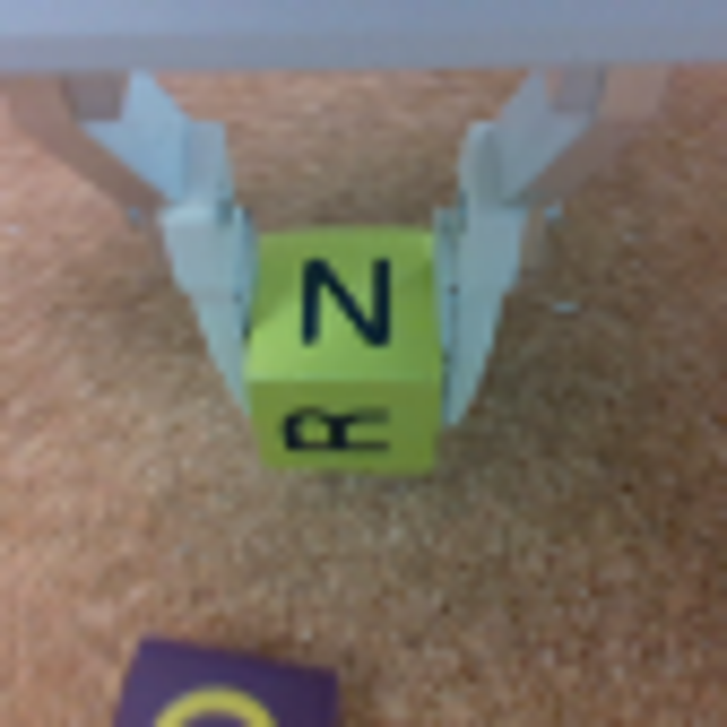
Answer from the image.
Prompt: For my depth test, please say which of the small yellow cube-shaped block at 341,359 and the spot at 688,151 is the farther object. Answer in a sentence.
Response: That's the spot at 688,151.

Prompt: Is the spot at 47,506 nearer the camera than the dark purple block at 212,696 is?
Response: no

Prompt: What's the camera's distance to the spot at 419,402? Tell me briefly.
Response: Depth: 16.6 cm.

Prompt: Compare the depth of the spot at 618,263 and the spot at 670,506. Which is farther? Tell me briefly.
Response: Probably the spot at 618,263.

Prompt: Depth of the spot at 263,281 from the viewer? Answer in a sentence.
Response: That's 16.7 cm.

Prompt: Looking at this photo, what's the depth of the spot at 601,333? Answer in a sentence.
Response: It's roughly 23.5 cm from the lens.

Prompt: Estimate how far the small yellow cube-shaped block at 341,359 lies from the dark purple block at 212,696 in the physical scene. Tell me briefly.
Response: Just about 6.0 cm.

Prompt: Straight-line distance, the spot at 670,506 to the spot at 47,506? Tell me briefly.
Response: About 14.2 cm.

